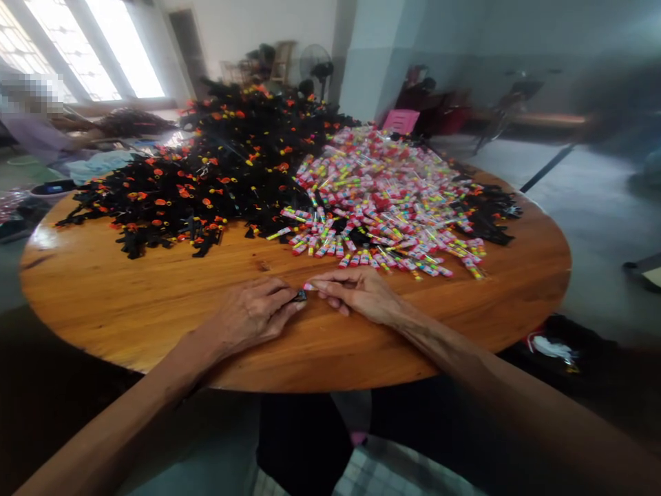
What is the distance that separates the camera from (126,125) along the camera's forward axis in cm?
165.9

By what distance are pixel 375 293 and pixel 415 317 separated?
53 millimetres

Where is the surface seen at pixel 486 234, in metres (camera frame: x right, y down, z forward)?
(0.305, -0.036, 0.488)

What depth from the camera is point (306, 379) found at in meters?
0.24

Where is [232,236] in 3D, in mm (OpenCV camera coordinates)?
(-203, -32, 415)

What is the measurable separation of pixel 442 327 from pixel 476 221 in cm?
36.2

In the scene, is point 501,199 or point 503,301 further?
point 501,199

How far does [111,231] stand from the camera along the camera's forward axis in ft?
1.29

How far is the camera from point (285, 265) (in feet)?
1.21

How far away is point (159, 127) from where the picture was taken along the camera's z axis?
5.688 ft

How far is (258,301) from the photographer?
22.2cm

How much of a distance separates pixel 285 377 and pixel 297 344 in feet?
0.15

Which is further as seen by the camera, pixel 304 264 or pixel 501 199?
pixel 501 199

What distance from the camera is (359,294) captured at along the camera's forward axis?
255 millimetres

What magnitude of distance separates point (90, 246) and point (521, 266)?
803mm

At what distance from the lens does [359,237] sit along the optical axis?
41.8 cm

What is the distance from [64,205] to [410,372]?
2.810ft

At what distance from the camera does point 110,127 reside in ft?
5.33

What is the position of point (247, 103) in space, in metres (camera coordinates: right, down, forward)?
(-0.161, -0.370, 0.392)

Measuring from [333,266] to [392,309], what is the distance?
0.471ft

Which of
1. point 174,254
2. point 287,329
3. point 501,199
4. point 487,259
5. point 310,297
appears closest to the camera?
point 287,329

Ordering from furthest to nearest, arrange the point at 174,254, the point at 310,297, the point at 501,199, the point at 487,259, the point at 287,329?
the point at 501,199, the point at 487,259, the point at 174,254, the point at 310,297, the point at 287,329

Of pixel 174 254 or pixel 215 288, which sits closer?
pixel 215 288
